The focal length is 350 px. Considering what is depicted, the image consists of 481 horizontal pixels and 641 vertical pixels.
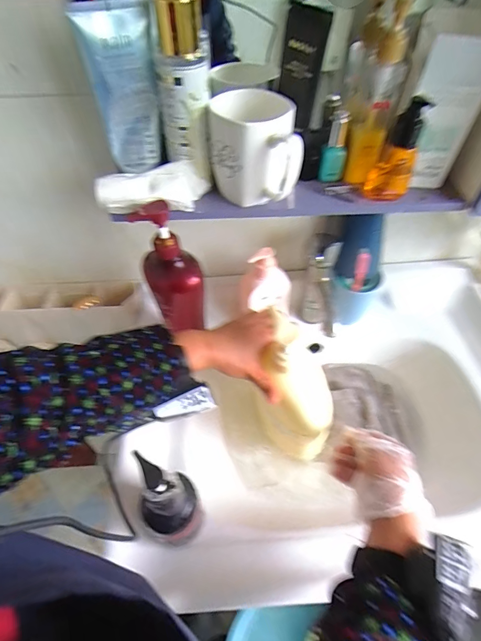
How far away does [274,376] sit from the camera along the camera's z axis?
1.414 ft

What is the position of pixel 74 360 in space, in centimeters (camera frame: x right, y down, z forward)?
(-16.3, 3.9, 34.7)

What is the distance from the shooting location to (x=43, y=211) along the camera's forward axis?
543mm

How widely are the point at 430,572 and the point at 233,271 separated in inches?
19.38

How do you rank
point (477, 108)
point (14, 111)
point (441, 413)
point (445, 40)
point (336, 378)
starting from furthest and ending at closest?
point (336, 378)
point (441, 413)
point (14, 111)
point (477, 108)
point (445, 40)

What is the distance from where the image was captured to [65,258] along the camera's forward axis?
613 mm

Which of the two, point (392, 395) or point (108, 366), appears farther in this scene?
point (392, 395)

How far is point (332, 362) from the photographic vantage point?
673mm

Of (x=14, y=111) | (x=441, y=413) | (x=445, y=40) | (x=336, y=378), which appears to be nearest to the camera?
(x=445, y=40)

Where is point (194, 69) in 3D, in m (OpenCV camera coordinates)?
(-0.046, -0.251, 0.353)

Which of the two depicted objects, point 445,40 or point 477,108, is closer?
point 445,40

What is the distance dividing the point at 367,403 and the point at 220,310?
30.9 centimetres

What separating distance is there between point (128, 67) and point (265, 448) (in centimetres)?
54.7

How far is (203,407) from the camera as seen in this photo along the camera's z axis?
404 mm

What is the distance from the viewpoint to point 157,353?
38.2 centimetres

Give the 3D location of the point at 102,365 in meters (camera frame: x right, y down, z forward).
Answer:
(-0.137, 0.045, 0.350)

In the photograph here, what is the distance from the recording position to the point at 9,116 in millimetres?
439

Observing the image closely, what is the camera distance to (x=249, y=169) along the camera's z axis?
39.3cm

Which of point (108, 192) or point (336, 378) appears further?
point (336, 378)

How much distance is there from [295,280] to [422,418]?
317 mm

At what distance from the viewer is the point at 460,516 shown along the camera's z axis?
0.445 metres

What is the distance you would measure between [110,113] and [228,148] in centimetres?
13.9

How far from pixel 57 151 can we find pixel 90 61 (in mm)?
152
